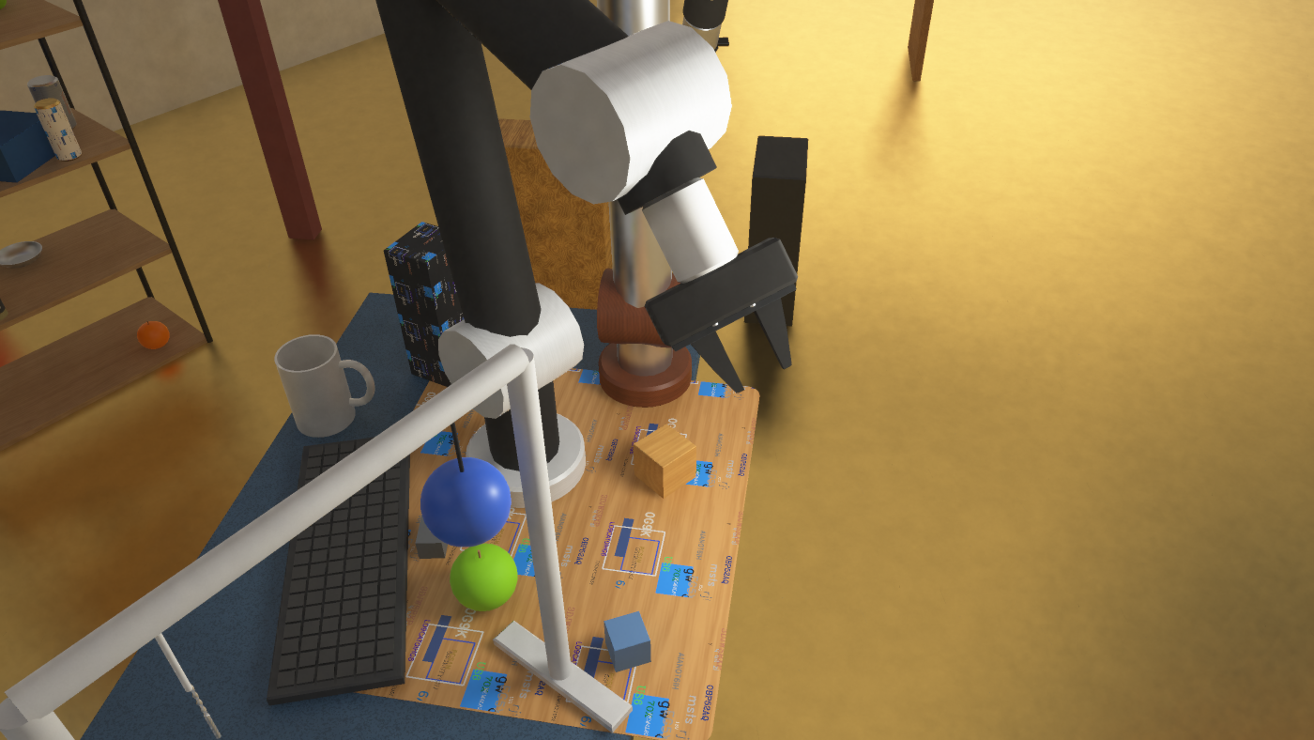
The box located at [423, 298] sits 48.0 inches from the camera.
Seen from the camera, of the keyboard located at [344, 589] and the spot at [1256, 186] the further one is the spot at [1256, 186].
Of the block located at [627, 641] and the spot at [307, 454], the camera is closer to the block located at [627, 641].
